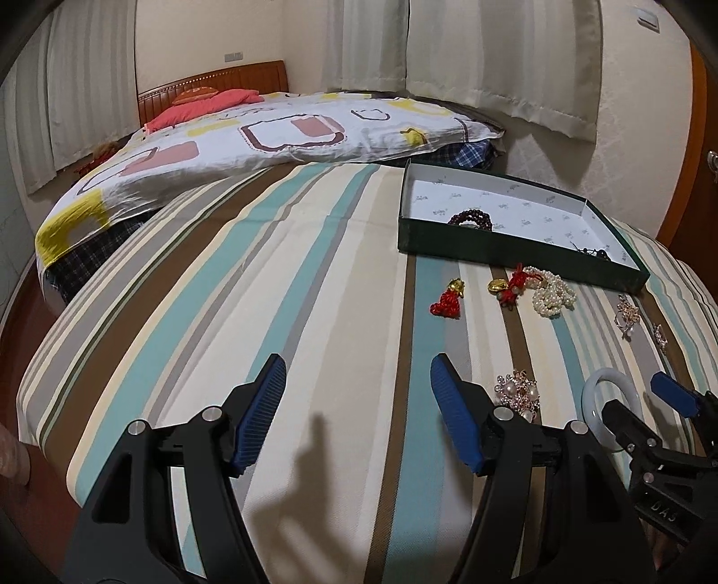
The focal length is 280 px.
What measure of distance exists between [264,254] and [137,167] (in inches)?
18.32

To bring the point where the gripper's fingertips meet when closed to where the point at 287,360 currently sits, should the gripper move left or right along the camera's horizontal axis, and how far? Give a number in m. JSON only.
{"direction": "left", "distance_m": 0.046}

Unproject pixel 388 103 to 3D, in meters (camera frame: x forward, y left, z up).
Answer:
(0.880, -0.114, 0.708)

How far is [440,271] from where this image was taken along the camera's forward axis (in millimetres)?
239

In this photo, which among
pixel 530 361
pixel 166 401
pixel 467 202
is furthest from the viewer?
pixel 467 202

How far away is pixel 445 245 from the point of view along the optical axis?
0.244m

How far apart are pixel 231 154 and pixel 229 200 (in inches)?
8.30

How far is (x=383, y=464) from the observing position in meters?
0.123

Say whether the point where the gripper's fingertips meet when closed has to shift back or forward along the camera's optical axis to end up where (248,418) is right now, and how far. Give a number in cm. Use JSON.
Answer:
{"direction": "back", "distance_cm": 5.8}

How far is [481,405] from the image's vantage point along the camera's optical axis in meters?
0.079

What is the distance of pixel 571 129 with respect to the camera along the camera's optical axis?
0.560 meters

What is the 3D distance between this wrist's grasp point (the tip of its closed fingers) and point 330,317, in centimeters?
7.3

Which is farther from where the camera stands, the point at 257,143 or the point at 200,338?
the point at 257,143

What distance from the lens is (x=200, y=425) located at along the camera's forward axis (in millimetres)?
65

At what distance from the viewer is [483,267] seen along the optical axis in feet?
0.803

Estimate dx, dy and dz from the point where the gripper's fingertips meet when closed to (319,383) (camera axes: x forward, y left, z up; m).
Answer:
(0.029, 0.024, -0.022)

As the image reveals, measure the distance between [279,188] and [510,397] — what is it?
38.5 cm

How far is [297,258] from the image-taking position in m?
0.249

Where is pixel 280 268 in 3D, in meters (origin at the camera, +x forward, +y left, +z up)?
(0.239, 0.070, 0.019)

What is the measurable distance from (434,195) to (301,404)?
32.2cm

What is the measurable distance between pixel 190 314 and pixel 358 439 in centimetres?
16.3

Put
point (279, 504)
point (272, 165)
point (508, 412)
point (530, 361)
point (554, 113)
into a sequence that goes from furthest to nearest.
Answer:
point (554, 113), point (272, 165), point (530, 361), point (279, 504), point (508, 412)

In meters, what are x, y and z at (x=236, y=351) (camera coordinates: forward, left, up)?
(0.173, 0.084, -0.043)

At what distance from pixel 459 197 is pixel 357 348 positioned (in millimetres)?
288

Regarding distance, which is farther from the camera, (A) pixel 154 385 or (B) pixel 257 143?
(B) pixel 257 143

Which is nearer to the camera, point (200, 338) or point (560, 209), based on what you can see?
point (200, 338)

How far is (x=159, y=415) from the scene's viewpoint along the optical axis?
131mm
